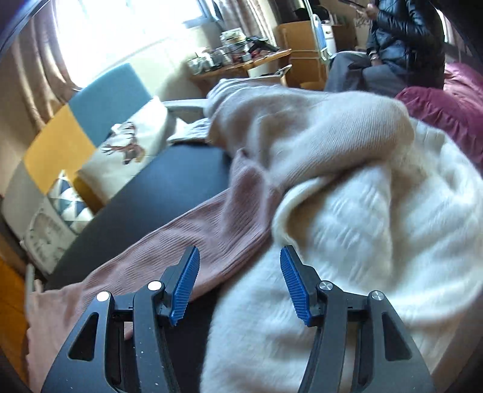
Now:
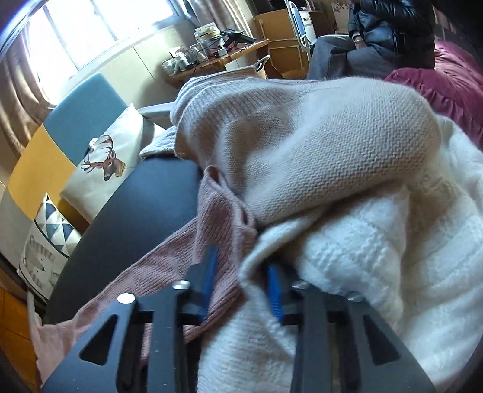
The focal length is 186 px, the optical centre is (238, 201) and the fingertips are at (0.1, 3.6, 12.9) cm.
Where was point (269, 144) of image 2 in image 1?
[290, 134]
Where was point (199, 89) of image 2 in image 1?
[235, 89]
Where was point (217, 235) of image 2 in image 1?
[245, 200]
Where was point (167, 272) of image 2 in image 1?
[195, 232]
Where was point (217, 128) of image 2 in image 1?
[249, 121]
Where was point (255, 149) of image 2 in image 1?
[279, 138]
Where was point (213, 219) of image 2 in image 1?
[243, 188]
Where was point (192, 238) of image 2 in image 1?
[220, 205]
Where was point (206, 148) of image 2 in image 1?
[237, 135]
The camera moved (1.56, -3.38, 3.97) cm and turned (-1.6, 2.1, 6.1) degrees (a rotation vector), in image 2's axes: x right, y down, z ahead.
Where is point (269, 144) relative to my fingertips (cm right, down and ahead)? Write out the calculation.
Match in image 1: (290, 134)
Lens distortion: too large to triangulate
Depth by eye ≈ 13.5 cm
Right of the camera ≈ 2.3 cm
Down from the camera ≈ -4.3 cm
Offset = (right, down, depth) − fingertips = (2.3, -4.3, 13.5) − (0.1, 3.6, 12.9) = (2.2, -7.9, 0.6) cm
Between the fingers? no
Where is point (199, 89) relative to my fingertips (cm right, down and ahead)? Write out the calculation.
Match in image 1: (235, 89)
Lens distortion: too large to triangulate
Depth by eye ≈ 19.2 cm
Right of the camera ≈ -4.7 cm
Down from the camera ≈ -13.6 cm
Offset = (right, down, depth) − fingertips = (-4.7, -13.6, 19.2) − (0.1, 3.6, 12.9) = (-4.8, -17.2, 6.3) cm
Between the fingers? no
